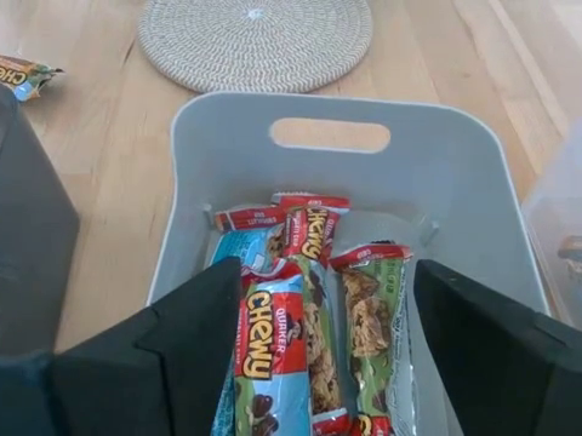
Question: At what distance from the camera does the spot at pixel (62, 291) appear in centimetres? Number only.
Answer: 20

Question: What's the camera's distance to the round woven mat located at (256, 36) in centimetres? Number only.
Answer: 32

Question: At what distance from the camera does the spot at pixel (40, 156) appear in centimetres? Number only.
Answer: 18

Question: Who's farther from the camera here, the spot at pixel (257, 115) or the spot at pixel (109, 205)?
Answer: spot at pixel (109, 205)

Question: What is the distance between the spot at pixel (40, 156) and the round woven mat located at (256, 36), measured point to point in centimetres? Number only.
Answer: 20

